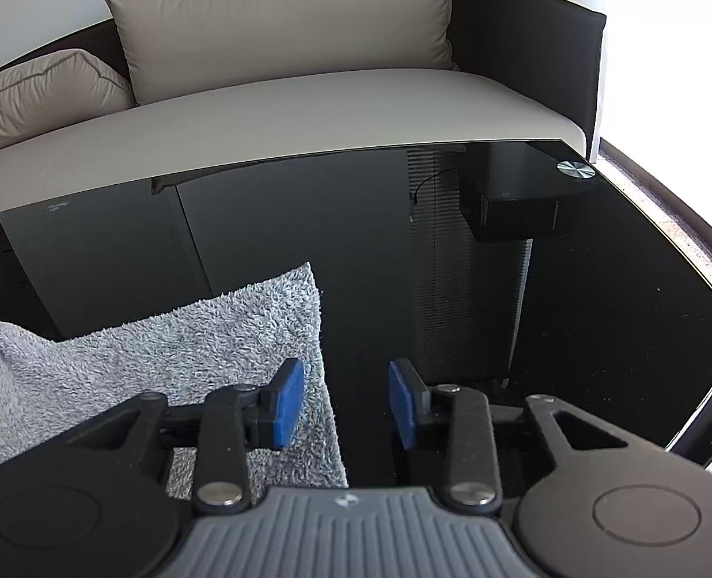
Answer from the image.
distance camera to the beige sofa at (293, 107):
28.0 inches
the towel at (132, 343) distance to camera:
8.8 inches
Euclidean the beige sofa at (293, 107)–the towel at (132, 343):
23.8 inches
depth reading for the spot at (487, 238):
11.0 inches
